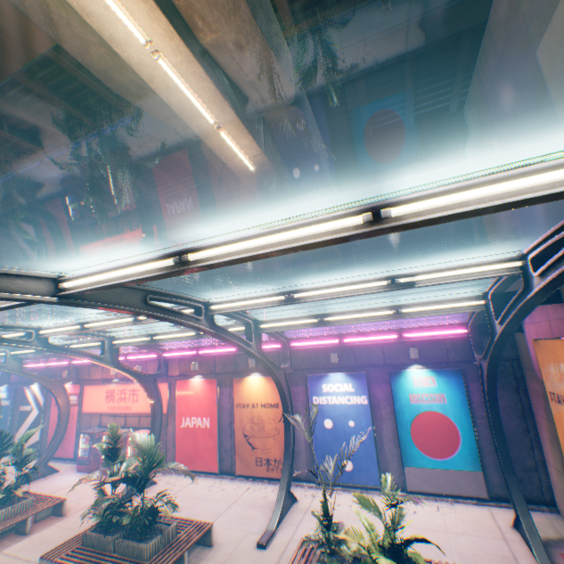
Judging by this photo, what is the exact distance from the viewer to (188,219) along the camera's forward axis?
1740 centimetres

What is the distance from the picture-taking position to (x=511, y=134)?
829 centimetres

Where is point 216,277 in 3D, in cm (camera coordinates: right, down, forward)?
(-989, -67, 4283)

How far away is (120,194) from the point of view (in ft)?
55.0

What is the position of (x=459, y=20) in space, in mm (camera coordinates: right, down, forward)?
(5821, -8600, 9371)

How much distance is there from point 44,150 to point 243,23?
1200cm

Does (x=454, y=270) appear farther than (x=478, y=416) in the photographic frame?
No

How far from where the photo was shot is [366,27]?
10623mm

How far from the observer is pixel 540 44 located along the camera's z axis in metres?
6.40

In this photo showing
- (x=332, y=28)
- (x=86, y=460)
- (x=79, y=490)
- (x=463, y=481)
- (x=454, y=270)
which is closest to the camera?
(x=454, y=270)

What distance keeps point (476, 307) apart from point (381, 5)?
37.2 ft

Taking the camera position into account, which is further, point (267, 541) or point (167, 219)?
point (167, 219)

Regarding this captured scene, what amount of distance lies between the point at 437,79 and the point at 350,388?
42.6 feet

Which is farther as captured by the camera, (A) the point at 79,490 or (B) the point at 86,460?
(B) the point at 86,460

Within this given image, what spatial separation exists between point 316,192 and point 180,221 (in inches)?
345

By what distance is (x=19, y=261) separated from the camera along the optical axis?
2280 cm

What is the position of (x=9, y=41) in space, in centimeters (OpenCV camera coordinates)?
(-697, -615, 735)

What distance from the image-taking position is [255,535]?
911 centimetres

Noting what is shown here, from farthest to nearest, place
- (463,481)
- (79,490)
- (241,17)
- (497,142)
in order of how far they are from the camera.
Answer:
(79,490) → (463,481) → (497,142) → (241,17)

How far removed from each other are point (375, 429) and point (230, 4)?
1412cm

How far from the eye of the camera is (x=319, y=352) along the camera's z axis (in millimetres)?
13118

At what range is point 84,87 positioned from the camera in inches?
418

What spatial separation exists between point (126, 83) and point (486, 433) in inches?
636
